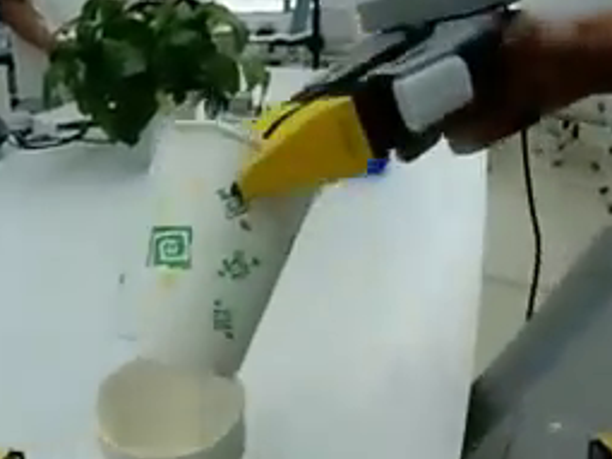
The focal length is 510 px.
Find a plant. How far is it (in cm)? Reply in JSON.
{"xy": [128, 58], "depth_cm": 74.4}
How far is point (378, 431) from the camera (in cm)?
34.8
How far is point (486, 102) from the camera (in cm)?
24.7
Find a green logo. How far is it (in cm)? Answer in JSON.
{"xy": [171, 251], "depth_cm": 17.8}
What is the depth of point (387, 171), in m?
0.883
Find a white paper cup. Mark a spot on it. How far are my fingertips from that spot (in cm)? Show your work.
Where the fingertips would meet: pixel (292, 411), depth ≈ 12.4 cm
White paper cup: pixel (219, 251), depth ≈ 18.0 cm
Ahead = object depth - fingertip depth = 18.0 - 12.4 = 5.6 cm
Right of the fingertips ≈ -2.7 cm
Down from the fingertips ≈ -3.8 cm
Straight-line distance = √(ahead² + right² + down²) = √(5.6² + (-2.7)² + (-3.8)²) = 7.3 cm
